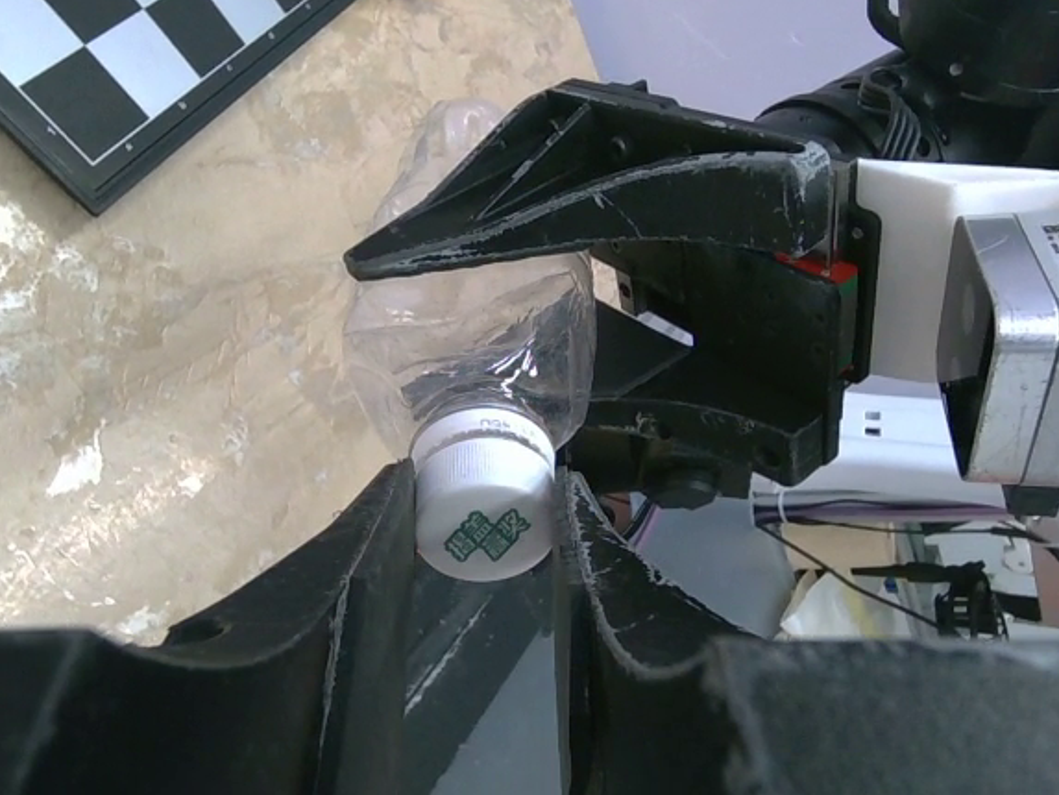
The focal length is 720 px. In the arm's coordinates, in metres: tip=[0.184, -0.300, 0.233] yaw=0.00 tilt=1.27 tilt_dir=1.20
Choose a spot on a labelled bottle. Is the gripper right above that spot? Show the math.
Labelled bottle: pixel (466, 361)
Going straight down, the gripper lands at: (69, 508)
Offset right in the picture ≈ 0.003 m
Offset up in the picture ≈ 0.027 m
Picture right, in the arm's axes = (cos(yaw), sin(yaw)) = (cos(0.00), sin(0.00)) = (1.000, 0.000)
Picture up, in the arm's axes = (-sin(yaw), cos(yaw)) = (0.000, 1.000)
Move = offset right × picture right + offset up × picture up = 0.003 × (1.000, 0.000) + 0.027 × (0.000, 1.000) = (0.003, 0.027) m
Target = tip + move = (0.184, -0.300) + (0.003, 0.027) = (0.187, -0.273) m
Length of the move = √(0.003² + 0.027²) = 0.027 m
Lined up (within 0.02 m)? 0.027 ≥ 0.02, so no
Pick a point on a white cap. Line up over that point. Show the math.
White cap: pixel (483, 463)
Going straight down, the gripper lands at: (69, 508)
Offset right in the picture ≈ -0.009 m (measured in the arm's xy plane; from this camera angle, the point appears right of the landing spot)
Offset up in the picture ≈ 0.002 m
Picture right, in the arm's axes = (cos(yaw), sin(yaw)) = (cos(0.00), sin(0.00)) = (1.000, 0.000)
Picture up, in the arm's axes = (-sin(yaw), cos(yaw)) = (0.000, 1.000)
Move = offset right × picture right + offset up × picture up = -0.009 × (1.000, 0.000) + 0.002 × (0.000, 1.000) = (-0.009, 0.002) m
Target = tip + move = (0.184, -0.300) + (-0.009, 0.002) = (0.175, -0.298) m
Length of the move = √((-0.009)² + 0.002²) = 0.009 m
Lined up before the move (within 0.02 m)? 0.009 < 0.02, so yes
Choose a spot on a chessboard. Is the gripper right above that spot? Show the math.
Chessboard: pixel (100, 30)
Going straight down, the gripper lands at: (69, 508)
Offset right in the picture ≈ -0.026 m (measured in the arm's xy plane; from this camera angle, the point appears right of the landing spot)
Offset up in the picture ≈ 0.194 m
Picture right, in the arm's axes = (cos(yaw), sin(yaw)) = (cos(0.00), sin(0.00)) = (1.000, 0.000)
Picture up, in the arm's axes = (-sin(yaw), cos(yaw)) = (0.000, 1.000)
Move = offset right × picture right + offset up × picture up = -0.026 × (1.000, 0.000) + 0.194 × (0.000, 1.000) = (-0.026, 0.194) m
Target = tip + move = (0.184, -0.300) + (-0.026, 0.194) = (0.158, -0.106) m
Length of the move = √((-0.026)² + 0.194²) = 0.196 m
Lined up (within 0.02 m)? 0.196 ≥ 0.02, so no
